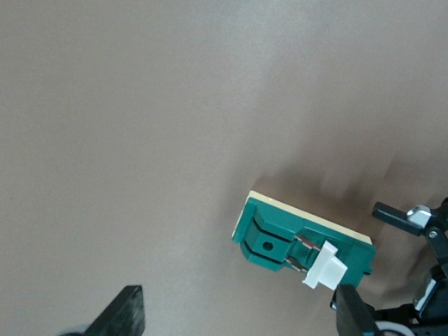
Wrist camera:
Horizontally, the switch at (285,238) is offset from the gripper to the right.
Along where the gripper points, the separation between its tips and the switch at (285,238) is 10.0 cm.
